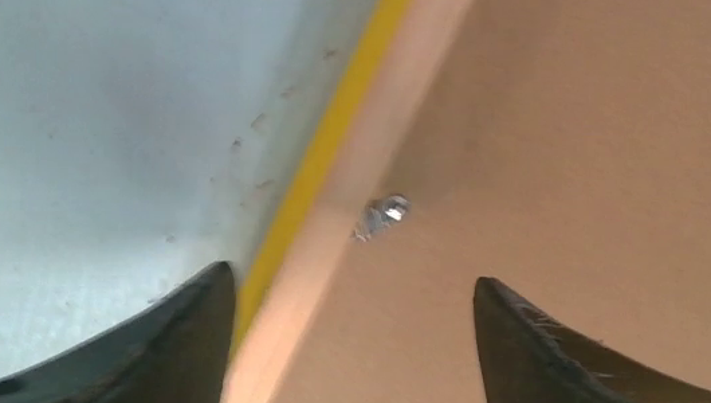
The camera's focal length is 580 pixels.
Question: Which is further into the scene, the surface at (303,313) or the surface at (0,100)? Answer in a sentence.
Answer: The surface at (303,313), it's more distant.

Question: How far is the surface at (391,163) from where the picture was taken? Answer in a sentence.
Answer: The surface at (391,163) sits about 17.1 centimetres away.

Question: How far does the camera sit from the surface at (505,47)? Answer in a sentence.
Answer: It's roughly 17.3 centimetres from the lens.

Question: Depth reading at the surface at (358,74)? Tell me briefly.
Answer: About 16.1 centimetres.

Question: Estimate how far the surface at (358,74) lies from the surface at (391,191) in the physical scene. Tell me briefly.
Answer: Best guess: 3.6 centimetres.

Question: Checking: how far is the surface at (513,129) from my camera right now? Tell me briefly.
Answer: 18.3 centimetres from the camera.

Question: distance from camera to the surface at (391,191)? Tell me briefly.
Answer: Roughly 17.5 centimetres from the viewpoint.

